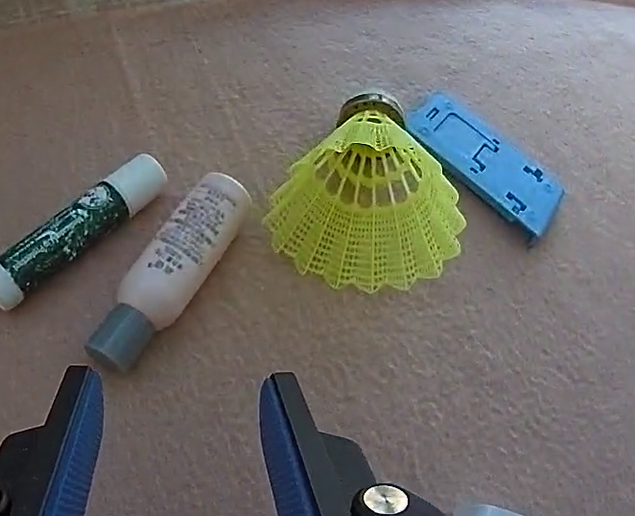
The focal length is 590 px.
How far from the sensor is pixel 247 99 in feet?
0.768

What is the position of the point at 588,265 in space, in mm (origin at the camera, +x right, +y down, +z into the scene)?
(125, 4, 251)

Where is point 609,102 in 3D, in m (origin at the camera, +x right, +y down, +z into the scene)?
(0.182, -0.089, 0.320)

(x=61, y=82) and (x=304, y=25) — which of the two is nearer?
(x=61, y=82)

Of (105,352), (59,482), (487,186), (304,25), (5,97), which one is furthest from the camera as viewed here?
(304,25)

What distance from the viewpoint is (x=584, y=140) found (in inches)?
11.52

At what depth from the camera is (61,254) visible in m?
0.169

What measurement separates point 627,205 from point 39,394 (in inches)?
11.16

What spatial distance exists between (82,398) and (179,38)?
0.618 ft

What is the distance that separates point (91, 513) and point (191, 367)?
55mm

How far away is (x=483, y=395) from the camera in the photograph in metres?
0.205

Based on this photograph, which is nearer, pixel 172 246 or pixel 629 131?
pixel 172 246

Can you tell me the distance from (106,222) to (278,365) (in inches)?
2.84

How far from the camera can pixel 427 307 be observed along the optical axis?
0.214 m

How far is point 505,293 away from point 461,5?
0.589 feet

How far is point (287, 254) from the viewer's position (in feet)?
0.676

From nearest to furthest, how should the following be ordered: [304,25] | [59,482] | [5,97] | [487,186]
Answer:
[59,482], [5,97], [487,186], [304,25]

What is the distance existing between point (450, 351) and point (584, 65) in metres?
0.227

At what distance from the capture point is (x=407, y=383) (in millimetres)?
199

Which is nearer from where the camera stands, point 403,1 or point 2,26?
point 2,26

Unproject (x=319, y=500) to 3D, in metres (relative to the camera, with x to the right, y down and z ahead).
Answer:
(0.002, 0.037, 0.086)

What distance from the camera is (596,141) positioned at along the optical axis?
29.6 centimetres

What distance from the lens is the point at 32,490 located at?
70mm
